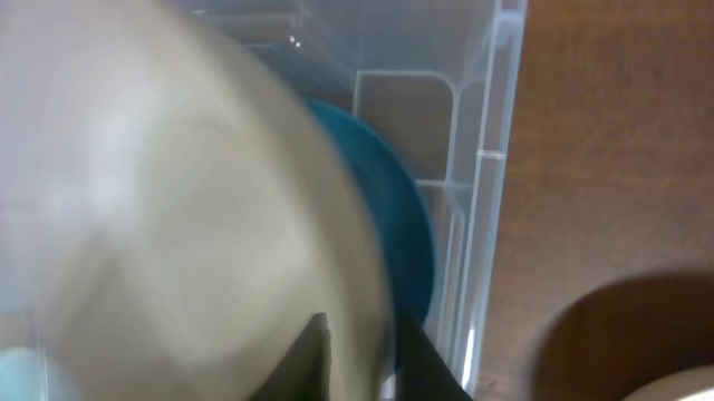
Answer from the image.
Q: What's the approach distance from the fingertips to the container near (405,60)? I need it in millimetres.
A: 192mm
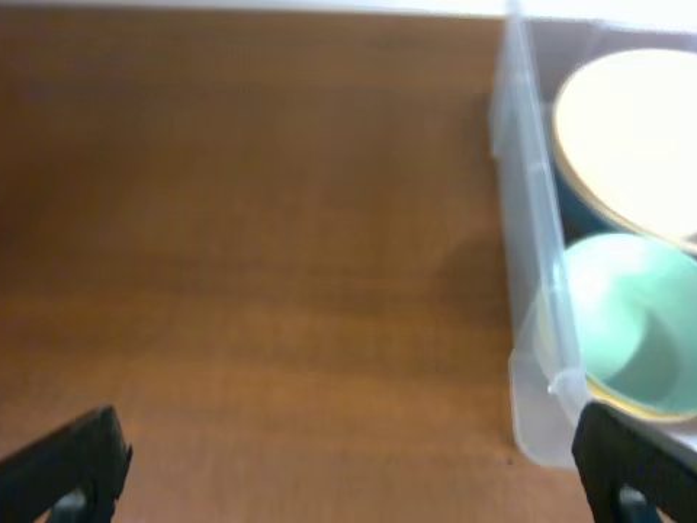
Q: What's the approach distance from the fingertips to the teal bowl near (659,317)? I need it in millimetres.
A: 216mm
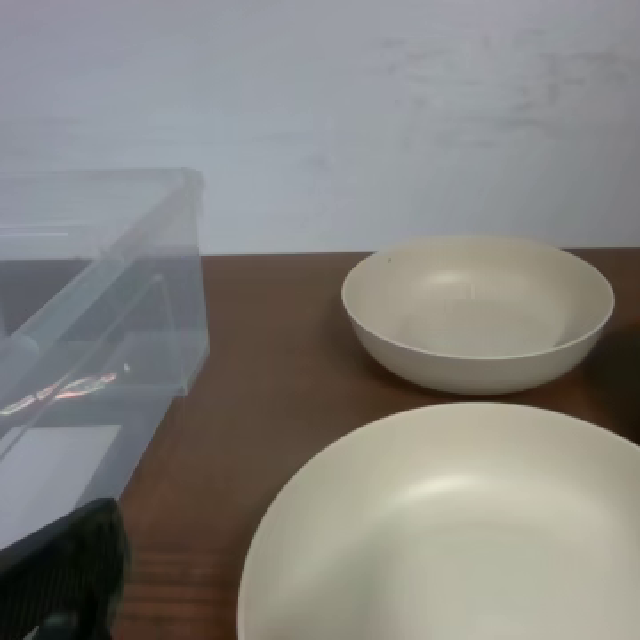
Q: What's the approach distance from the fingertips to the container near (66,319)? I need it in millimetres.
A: 151mm
